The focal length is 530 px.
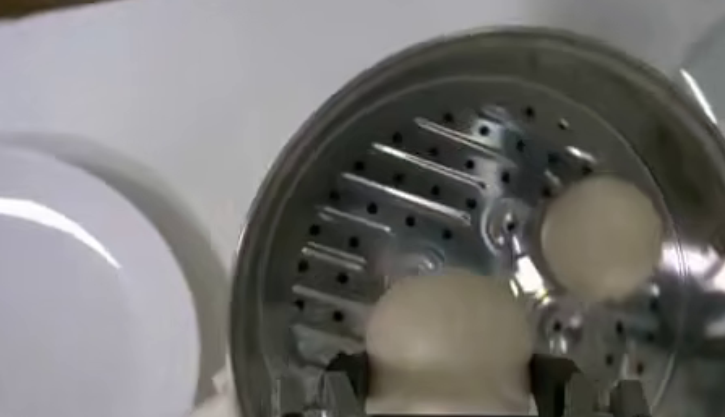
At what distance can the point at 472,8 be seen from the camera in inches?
19.42

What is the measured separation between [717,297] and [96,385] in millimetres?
473

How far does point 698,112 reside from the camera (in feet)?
0.886

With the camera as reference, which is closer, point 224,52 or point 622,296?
point 622,296

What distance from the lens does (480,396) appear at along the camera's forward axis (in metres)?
0.207

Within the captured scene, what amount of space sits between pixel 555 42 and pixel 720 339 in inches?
8.21

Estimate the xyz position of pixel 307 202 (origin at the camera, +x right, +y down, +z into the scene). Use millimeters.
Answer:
(-32, -3, 324)

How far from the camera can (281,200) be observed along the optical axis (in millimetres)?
299

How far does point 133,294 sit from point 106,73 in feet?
0.595

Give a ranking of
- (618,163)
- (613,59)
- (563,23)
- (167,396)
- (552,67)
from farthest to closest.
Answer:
(563,23) → (167,396) → (618,163) → (552,67) → (613,59)

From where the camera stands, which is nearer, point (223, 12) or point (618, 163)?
point (618, 163)

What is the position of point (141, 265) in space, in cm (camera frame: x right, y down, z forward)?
(-17.6, 4.7, 44.9)

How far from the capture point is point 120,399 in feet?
1.486

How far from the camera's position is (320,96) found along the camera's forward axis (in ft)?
1.568

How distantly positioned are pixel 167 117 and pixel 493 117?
279mm

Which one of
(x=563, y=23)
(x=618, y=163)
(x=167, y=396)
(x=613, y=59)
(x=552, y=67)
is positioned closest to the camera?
(x=613, y=59)

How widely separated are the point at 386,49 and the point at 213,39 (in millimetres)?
148

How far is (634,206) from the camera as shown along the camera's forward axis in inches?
11.86

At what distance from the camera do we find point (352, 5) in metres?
0.484

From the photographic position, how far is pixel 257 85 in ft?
1.555

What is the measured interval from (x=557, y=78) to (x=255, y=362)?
0.790 feet

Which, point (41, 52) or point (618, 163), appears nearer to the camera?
point (618, 163)

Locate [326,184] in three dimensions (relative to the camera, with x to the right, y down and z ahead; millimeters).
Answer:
(-20, -14, 325)
